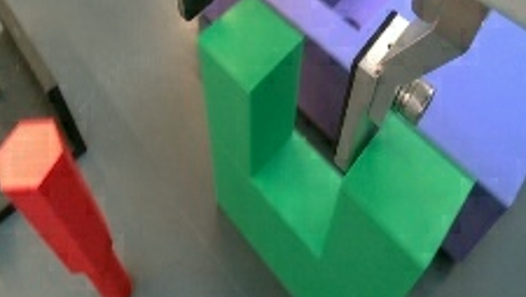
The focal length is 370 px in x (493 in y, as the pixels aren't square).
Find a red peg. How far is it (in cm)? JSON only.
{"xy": [59, 206], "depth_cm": 12.5}
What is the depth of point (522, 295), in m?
0.196
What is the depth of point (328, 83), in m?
0.215
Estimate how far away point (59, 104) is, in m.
0.209
